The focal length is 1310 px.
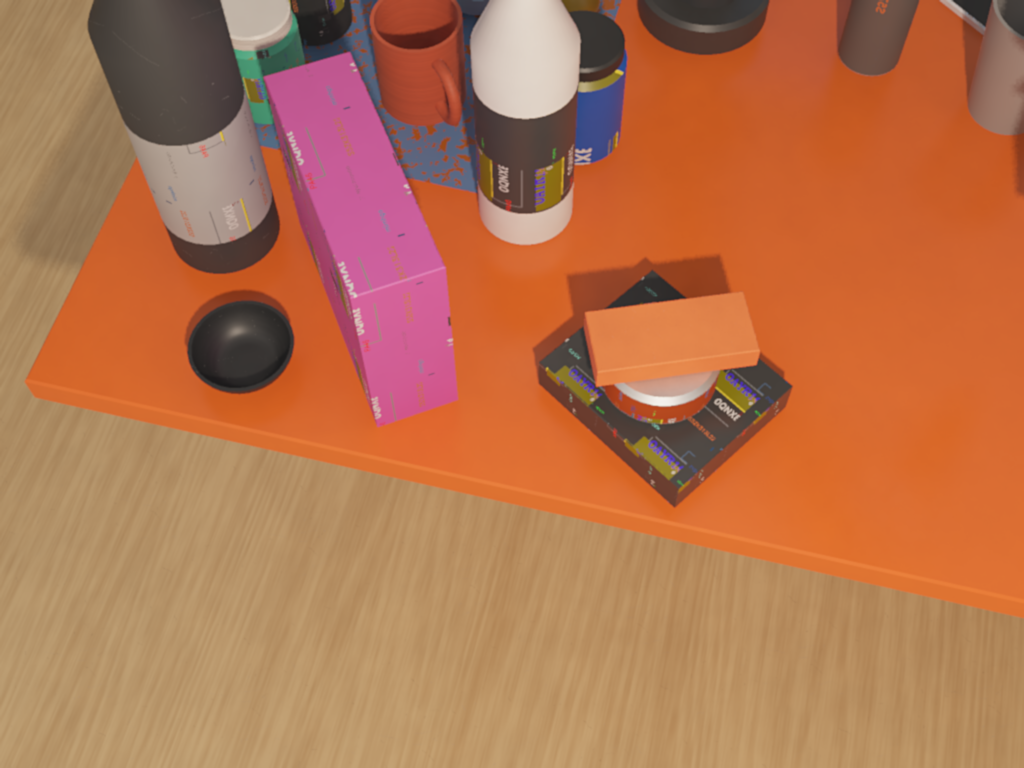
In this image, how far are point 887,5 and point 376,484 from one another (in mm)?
870

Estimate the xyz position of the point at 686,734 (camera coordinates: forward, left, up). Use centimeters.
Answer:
(149.0, -19.8, -39.8)

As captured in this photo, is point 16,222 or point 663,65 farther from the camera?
point 16,222

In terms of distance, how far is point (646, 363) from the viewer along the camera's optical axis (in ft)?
2.93

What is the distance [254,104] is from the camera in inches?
42.81

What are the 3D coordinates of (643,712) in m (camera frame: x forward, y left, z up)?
(1.503, -0.150, -0.376)

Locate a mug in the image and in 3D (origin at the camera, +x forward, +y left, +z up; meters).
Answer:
(422, 72), at (1.057, 0.072, 0.251)

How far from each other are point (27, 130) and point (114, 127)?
0.13 meters

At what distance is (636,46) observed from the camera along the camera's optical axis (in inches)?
45.56

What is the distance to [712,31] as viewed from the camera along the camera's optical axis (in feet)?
3.68

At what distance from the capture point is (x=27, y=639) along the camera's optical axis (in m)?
1.55

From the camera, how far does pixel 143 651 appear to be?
154.5 centimetres

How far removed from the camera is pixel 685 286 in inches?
40.57

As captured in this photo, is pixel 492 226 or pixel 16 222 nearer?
pixel 492 226

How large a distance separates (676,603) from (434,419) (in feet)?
2.26

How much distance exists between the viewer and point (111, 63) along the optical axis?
0.85m

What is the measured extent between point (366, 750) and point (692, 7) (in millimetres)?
879

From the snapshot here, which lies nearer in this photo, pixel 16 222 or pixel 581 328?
pixel 581 328
